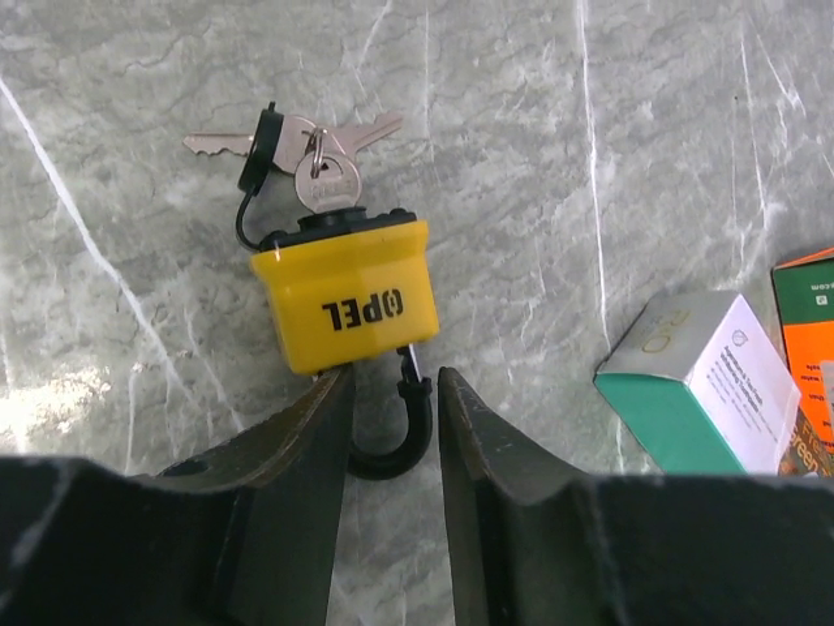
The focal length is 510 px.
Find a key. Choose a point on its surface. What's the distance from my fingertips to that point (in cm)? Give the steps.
Where the fingertips would meet: pixel (395, 377), depth ≈ 14.9 cm
Key: pixel (336, 185), depth ≈ 14.9 cm
Ahead = object depth − fingertip depth = 14.9 − 14.9 = 0.0 cm
Right of the fingertips ≈ -1.7 cm
Down from the fingertips ≈ -5.6 cm
Distance = √(ahead² + right² + down²) = √(0.0² + (-1.7)² + (-5.6)²) = 5.9 cm
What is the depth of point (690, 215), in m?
0.236
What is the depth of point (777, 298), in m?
0.261
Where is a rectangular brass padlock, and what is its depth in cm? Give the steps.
Position in the image: (352, 299)
Edges: (271, 307), (427, 262)
Size in pixels = √((427 − 271)² + (307 − 262)²) = 162 px
Actual size ≈ 4.4 cm
Distance from the camera = focal length × actual size / size in pixels = 510 × 4.4 / 162 = 13.9 cm
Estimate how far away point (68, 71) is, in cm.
13.2
